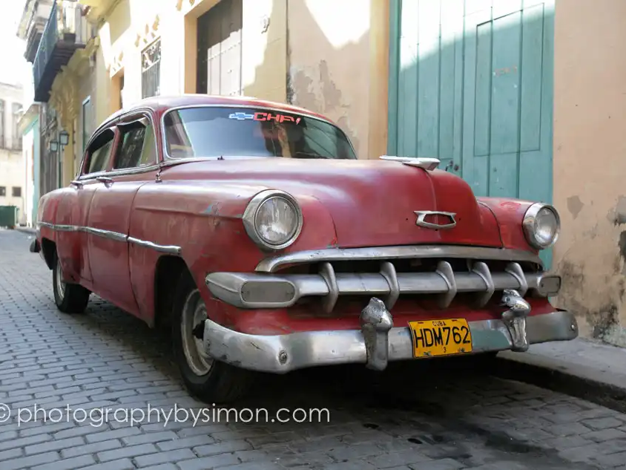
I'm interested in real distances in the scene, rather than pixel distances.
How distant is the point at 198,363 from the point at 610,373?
2227 mm

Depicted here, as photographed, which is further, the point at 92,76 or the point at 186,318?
the point at 92,76

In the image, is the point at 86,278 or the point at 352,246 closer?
the point at 352,246

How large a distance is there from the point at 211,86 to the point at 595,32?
317 inches

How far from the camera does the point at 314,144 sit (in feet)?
14.3

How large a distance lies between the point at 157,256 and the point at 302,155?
48.0 inches

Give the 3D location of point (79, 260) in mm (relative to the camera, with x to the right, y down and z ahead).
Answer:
(-1758, 190, 4989)

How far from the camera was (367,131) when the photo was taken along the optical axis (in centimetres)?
716

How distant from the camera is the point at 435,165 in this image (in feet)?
10.4

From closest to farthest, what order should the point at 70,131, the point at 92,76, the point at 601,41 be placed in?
the point at 601,41 < the point at 92,76 < the point at 70,131

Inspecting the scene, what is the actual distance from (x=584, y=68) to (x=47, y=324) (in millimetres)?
4543

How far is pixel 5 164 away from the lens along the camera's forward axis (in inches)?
1839

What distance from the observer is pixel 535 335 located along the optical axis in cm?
322

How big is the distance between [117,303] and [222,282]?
5.60ft

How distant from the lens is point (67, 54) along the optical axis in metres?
21.0

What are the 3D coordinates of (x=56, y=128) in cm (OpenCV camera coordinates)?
(-974, -403, 2515)

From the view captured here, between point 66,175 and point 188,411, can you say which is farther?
point 66,175

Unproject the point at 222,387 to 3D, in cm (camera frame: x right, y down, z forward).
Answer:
(-41, 70, 303)

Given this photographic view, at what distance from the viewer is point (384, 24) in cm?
711

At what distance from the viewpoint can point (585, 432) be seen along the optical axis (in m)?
3.05

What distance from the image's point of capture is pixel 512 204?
355 cm

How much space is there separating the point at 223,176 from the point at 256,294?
98 cm

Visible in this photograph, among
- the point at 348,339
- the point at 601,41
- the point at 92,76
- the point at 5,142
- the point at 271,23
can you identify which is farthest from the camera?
the point at 5,142
